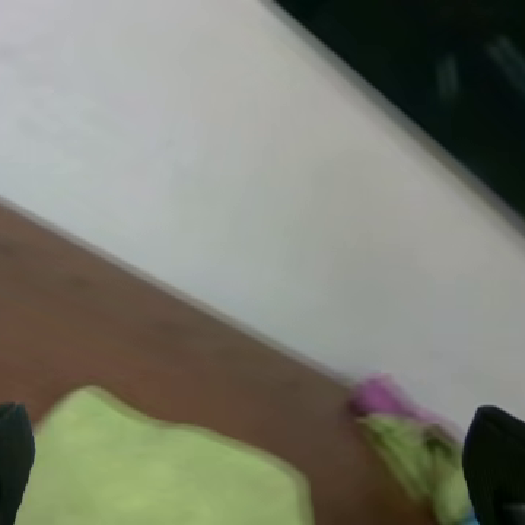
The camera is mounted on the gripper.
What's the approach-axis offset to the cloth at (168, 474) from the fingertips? It's 0.203m.
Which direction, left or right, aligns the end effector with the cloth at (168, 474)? Left.
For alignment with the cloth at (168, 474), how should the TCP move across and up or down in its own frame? Go 0.062m left and 0.256m down.
